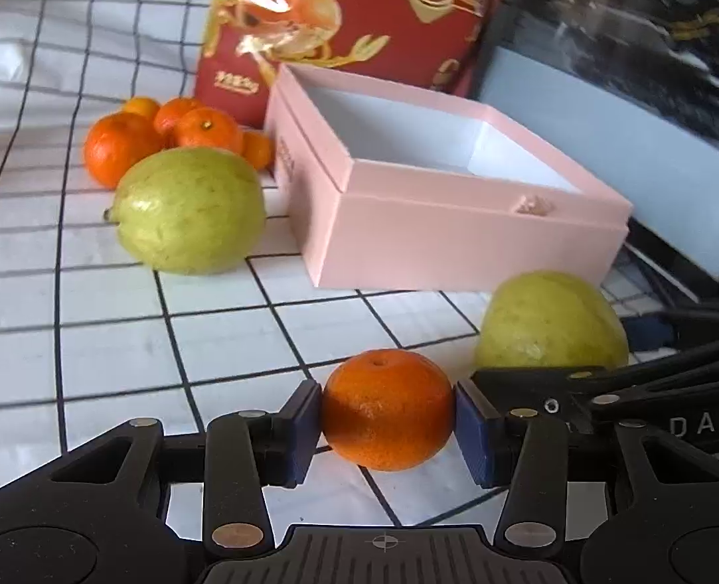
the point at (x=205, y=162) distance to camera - 196 mm.
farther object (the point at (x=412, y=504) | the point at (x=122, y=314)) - The point at (x=122, y=314).
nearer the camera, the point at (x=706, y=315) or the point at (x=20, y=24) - The point at (x=706, y=315).
